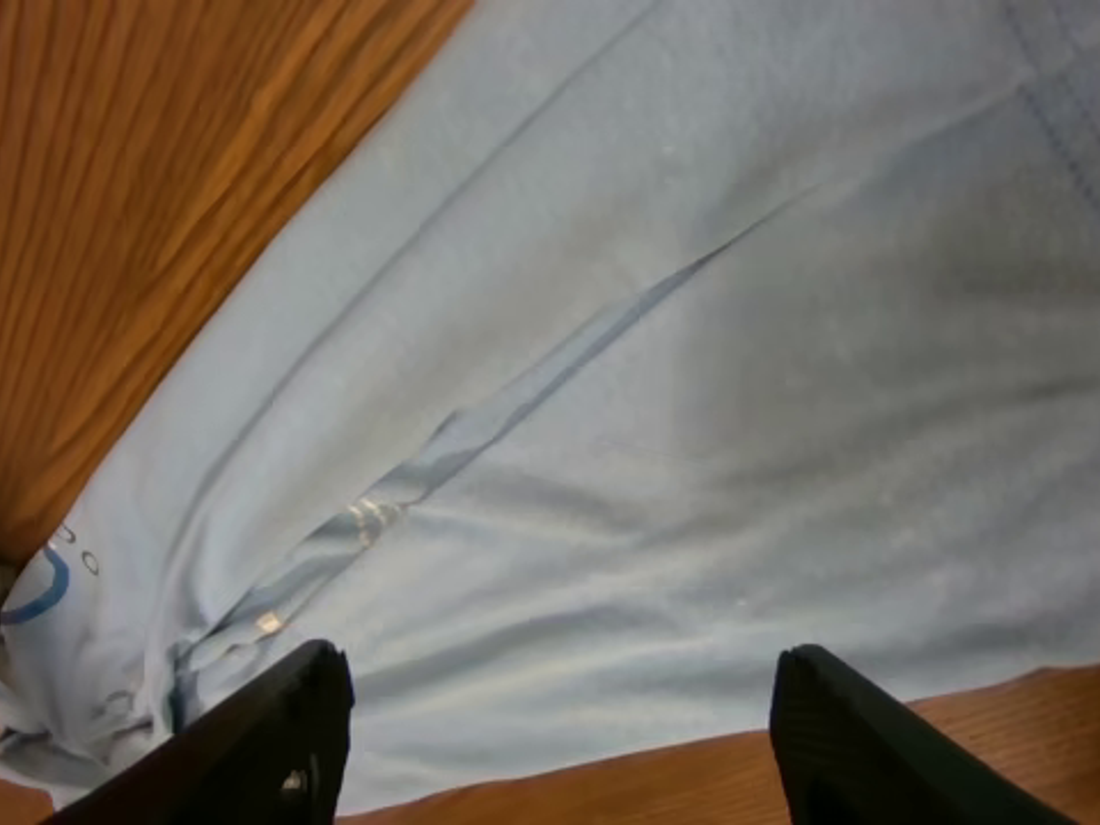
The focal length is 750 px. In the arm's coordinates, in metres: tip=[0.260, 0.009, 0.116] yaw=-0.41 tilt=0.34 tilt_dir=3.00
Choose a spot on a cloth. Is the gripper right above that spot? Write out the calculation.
Cloth: pixel (752, 347)
Going straight down, the gripper lands at: (713, 323)
Error right in the image ≈ 0.011 m
Error up in the image ≈ -0.005 m
Image right, in the arm's axes = (cos(yaw), sin(yaw)) = (cos(-0.41), sin(-0.41)) = (0.917, -0.399)
Image up, in the arm's axes = (-sin(yaw), cos(yaw)) = (0.399, 0.917)
Move = error right × image right + error up × image up = 0.011 × (0.917, -0.399) + (-0.005) × (0.399, 0.917) = (0.008, -0.009) m
New position = tip + move = (0.260, 0.009) + (0.008, -0.009) = (0.268, 0.000) m
Distance to move = √(0.008² + (-0.009)²) = 0.012 m
Lined up (within 0.02 m)? 0.012 < 0.02, so yes
